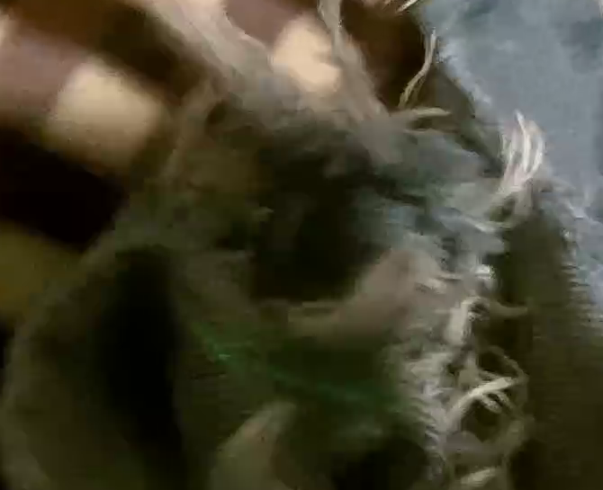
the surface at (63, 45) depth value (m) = 0.104
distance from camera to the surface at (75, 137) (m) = 0.107
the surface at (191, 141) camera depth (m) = 0.116
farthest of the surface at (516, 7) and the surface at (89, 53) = surface at (516, 7)
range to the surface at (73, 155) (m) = 0.107
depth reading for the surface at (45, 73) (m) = 0.103
